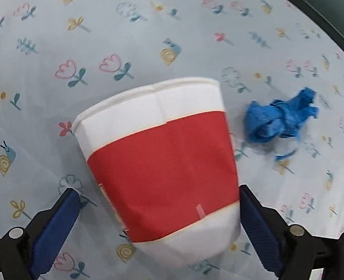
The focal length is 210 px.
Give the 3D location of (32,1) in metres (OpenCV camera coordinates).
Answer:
(-0.115, -0.116, 0.119)

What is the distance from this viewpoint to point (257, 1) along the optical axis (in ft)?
0.58

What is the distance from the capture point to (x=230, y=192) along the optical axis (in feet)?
0.34

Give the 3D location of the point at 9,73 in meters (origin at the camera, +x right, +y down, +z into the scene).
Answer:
(-0.113, -0.046, 0.110)

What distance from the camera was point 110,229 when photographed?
4.63 inches

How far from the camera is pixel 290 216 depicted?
0.15 meters

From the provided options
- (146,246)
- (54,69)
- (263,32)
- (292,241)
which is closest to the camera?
(292,241)

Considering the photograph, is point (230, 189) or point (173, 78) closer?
point (230, 189)

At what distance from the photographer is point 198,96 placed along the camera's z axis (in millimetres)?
108

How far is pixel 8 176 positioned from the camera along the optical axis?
10.4 centimetres

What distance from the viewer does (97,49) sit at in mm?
129

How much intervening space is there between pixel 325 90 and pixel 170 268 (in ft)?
0.75

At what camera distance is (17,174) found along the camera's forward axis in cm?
10.6

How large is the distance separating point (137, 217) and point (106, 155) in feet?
0.11

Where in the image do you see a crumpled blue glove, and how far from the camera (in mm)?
(279, 119), 136 mm

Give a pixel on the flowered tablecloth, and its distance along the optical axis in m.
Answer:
(18,50), 0.113 m

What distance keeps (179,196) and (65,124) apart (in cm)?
8.1

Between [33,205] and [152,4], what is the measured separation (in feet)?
0.56
